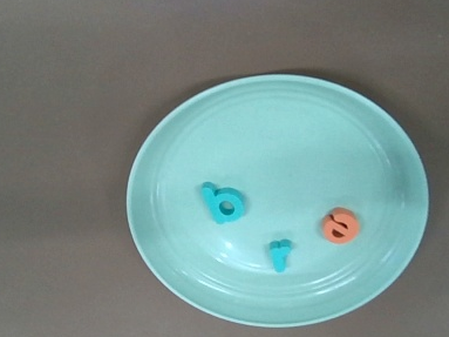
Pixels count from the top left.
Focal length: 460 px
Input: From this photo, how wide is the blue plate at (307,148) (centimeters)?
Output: About 19.4 cm, judging by the image.
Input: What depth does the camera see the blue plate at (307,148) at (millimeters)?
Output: 295 mm from the camera.
